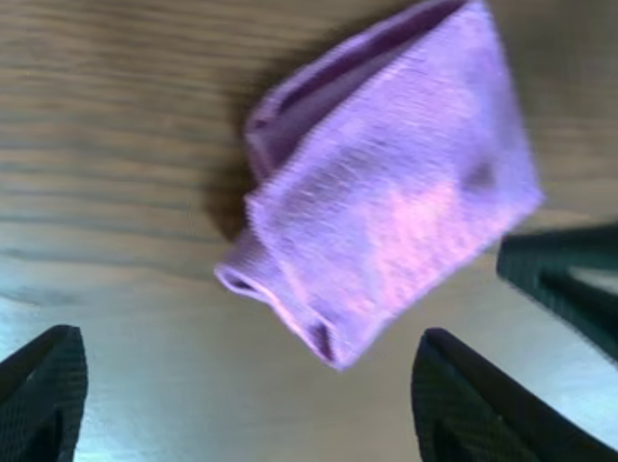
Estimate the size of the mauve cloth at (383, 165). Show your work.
True span ≈ 16.9 cm
Opposite edges: (236, 291), (503, 64)
Span in the image = √((503 - 236)² + (291 - 64)²) = 350 px
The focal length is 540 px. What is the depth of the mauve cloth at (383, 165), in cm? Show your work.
Distance from the camera = focal length × true span / span in the image = 540 × 16.9 / 350 = 26.1 cm
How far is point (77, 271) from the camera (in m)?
0.24
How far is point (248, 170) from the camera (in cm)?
26.4
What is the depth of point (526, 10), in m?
0.31
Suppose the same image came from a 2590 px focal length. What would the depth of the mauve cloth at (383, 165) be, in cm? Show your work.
Distance from the camera = focal length × true span / span in the image = 2590 × 16.9 / 350 = 125.1 cm
